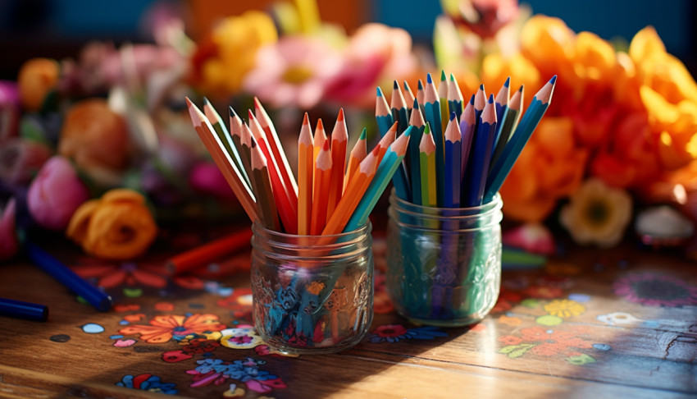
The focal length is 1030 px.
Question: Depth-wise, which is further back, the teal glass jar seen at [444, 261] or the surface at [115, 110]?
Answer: surface at [115, 110]

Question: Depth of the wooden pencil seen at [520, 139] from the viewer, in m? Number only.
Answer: 0.678

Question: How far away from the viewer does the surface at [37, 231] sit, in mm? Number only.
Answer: 882

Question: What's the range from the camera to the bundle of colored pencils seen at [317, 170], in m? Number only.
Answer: 0.635

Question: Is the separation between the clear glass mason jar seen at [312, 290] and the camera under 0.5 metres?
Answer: No.

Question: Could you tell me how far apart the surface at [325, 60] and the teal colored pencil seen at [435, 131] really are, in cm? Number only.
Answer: 26.7

